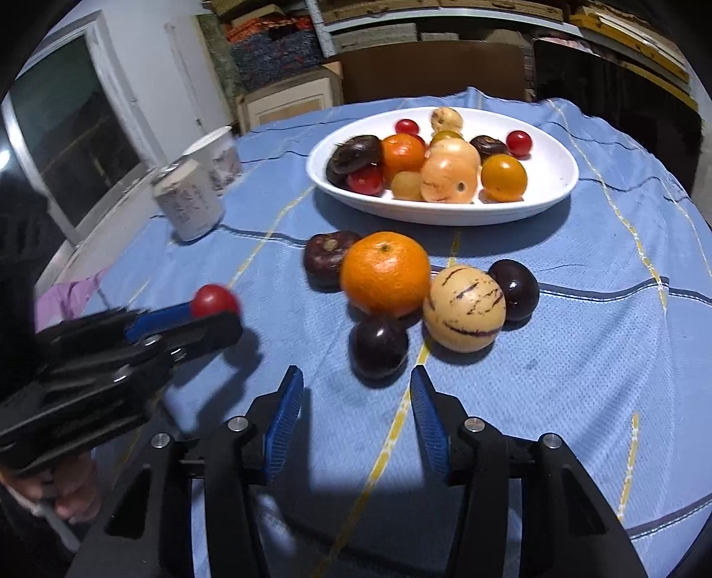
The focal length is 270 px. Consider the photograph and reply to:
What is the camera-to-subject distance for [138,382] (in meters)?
0.07

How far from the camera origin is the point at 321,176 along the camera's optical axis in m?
0.21

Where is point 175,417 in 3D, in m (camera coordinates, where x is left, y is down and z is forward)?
(0.121, 0.076, 0.141)

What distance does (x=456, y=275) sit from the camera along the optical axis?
0.12 metres

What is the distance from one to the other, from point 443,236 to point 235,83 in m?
1.74

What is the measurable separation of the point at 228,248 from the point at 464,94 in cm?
53.3

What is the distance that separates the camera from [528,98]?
733 mm

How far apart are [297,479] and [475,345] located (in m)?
0.10

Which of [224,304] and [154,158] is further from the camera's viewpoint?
[154,158]

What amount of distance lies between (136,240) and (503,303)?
0.50 m

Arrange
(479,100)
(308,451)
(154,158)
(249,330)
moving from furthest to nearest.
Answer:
(154,158)
(479,100)
(249,330)
(308,451)

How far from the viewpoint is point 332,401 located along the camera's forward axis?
0.13 m

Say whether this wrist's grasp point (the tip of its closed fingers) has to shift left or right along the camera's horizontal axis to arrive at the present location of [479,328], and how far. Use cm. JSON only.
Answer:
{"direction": "right", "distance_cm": 5.0}

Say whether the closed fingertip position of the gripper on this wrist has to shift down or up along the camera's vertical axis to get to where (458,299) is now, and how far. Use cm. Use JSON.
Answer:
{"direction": "up", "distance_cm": 3.8}

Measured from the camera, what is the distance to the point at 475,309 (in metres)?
0.11

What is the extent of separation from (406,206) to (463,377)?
0.326 ft

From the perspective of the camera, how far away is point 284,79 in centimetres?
102.5

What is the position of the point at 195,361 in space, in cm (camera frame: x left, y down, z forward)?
(11.4, 4.1, 16.5)

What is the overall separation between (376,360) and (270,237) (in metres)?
0.16

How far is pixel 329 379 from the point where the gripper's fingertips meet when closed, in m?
0.02

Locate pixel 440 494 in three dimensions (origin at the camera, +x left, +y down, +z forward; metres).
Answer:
(-0.035, 0.082, 0.093)

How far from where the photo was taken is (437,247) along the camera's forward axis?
177mm

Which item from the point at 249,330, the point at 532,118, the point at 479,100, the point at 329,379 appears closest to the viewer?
the point at 329,379

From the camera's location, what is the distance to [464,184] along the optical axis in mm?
160

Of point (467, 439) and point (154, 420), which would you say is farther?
point (154, 420)

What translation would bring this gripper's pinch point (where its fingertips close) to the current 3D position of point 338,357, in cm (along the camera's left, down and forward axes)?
(1.2, -0.7, 1.6)

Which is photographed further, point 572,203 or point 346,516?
point 572,203
